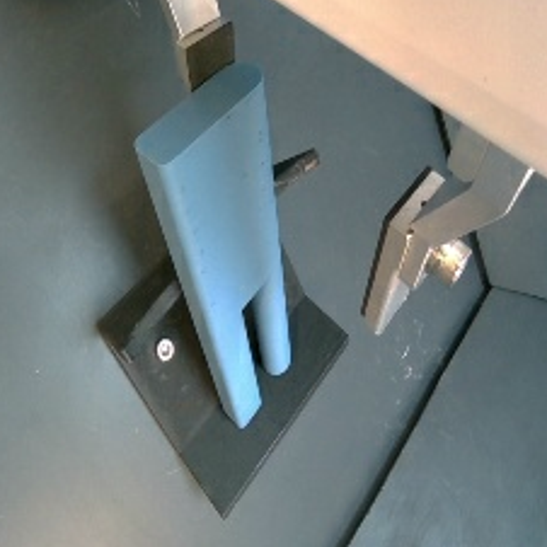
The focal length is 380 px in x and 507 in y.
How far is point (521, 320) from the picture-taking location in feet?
1.291

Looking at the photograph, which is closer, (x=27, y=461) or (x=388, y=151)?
(x=27, y=461)

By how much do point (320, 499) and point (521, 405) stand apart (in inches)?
8.27

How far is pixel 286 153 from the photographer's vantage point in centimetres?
27.7

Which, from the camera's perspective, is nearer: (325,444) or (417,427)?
(325,444)

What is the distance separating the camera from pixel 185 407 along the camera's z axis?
229mm

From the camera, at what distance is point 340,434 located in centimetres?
30.6

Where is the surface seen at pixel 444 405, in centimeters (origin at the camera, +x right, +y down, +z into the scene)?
(16.0, 9.3, 35.0)

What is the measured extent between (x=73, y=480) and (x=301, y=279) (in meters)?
0.174

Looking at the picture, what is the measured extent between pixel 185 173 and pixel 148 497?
0.547 ft

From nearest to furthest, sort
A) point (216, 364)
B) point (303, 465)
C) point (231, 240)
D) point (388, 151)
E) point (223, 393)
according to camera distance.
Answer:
point (231, 240)
point (216, 364)
point (223, 393)
point (303, 465)
point (388, 151)

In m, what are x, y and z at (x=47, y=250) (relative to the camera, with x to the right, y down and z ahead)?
(-0.119, -0.009, 0.196)

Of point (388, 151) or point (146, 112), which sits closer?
point (146, 112)

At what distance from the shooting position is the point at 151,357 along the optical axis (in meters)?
0.217

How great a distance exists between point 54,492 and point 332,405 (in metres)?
0.196

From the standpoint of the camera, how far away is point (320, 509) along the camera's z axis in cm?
29.6

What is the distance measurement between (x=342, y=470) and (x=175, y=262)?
8.76 inches

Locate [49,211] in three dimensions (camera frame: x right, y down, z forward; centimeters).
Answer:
(-11.7, -2.4, 19.7)

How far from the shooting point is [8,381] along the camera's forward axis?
0.187 metres

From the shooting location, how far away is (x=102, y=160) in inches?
8.29

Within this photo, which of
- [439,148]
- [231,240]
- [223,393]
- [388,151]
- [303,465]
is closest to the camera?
[231,240]

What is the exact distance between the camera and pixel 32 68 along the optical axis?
0.193m

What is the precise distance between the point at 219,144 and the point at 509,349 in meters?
0.367
